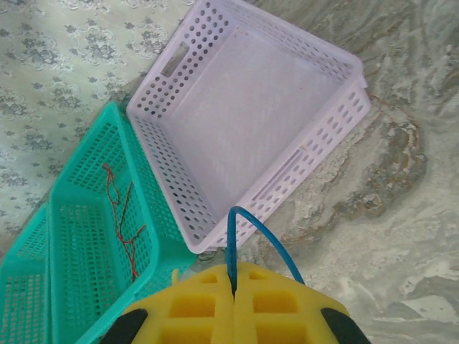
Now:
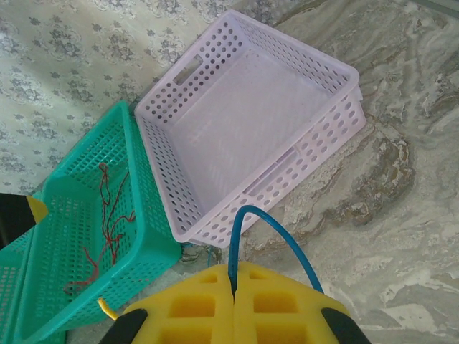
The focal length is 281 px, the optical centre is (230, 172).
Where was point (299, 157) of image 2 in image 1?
[305, 154]
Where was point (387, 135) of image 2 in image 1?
[395, 119]
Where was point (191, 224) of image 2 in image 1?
[204, 230]
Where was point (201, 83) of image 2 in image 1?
[190, 71]
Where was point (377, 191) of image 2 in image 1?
[389, 181]
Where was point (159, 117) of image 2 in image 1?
[153, 113]
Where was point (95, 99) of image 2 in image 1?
[83, 104]
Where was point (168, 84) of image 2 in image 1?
[157, 78]
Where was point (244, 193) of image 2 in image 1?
[254, 199]
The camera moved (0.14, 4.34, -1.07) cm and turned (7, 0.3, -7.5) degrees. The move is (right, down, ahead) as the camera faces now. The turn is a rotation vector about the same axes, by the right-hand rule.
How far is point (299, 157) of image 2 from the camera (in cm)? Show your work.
Same point in image 1: (305, 154)
Lens distortion: small
Corrected for the turn = (305, 154) rotated by (-7, -0.3, 7.5) degrees = (303, 198)
Shift in y = 198 − 157 = 41 px
Pixels from centre = 198 − 172 = 26 px
Depth = (focal length × move down − pixels from centre × move ahead) / shift = (281 × 4.34 − 26 × (-1.07)) / 41 = (1219.54 − (-27.82)) / 41 = 1247.36 / 41 = 30.4 cm
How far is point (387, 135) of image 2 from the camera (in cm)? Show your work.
Same point in image 1: (395, 119)
Lens distortion: small
Corrected for the turn = (395, 119) rotated by (-7, -0.3, 7.5) degrees = (394, 175)
Shift in y = 175 − 135 = 40 px
Pixels from centre = 175 − 172 = 3 px
Depth = (focal length × move down − pixels from centre × move ahead) / shift = (281 × 4.34 − 3 × (-1.07)) / 40 = (1219.54 − (-3.21)) / 40 = 1222.75 / 40 = 30.6 cm
